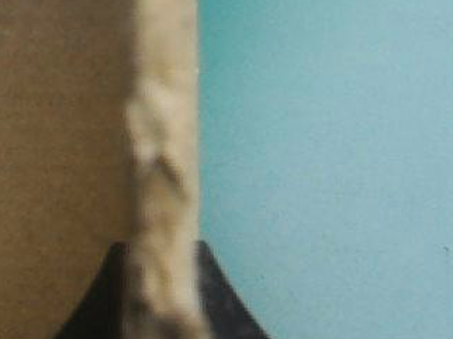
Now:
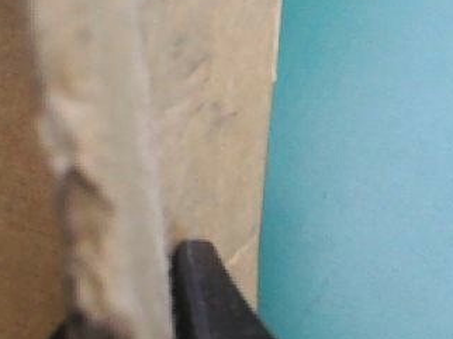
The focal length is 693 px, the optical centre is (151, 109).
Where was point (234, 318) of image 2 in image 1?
on the gripper
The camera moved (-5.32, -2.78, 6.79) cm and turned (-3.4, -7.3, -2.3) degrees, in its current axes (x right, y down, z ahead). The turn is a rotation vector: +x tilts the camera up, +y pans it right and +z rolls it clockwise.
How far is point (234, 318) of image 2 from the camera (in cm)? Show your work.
In image 1: it moves with the camera, so can't triangulate
Depth by eye ≈ 9.2 cm
